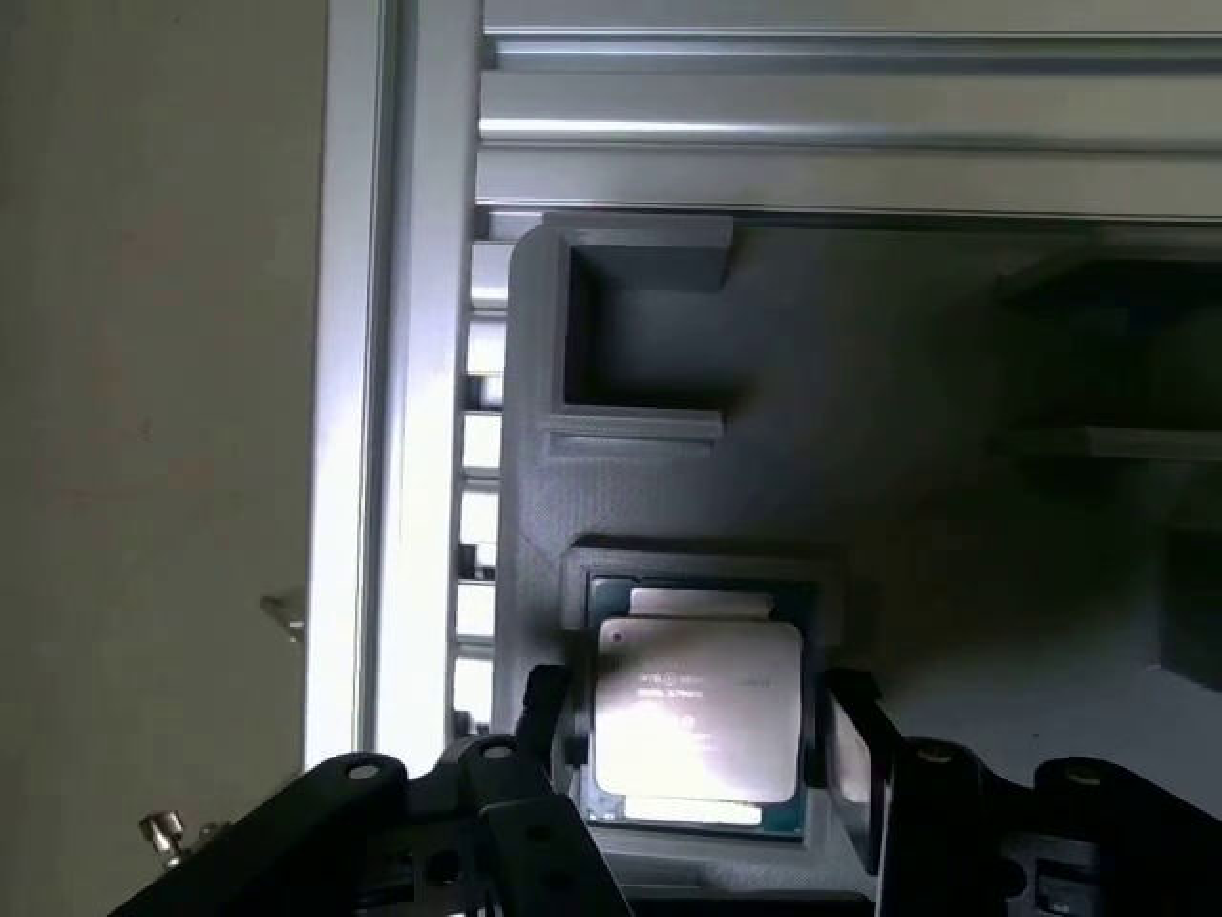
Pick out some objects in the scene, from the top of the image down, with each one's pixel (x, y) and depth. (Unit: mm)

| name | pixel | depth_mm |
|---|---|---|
| gray plastic tray | [850, 398] | 161 |
| silver metal screw | [165, 831] | 372 |

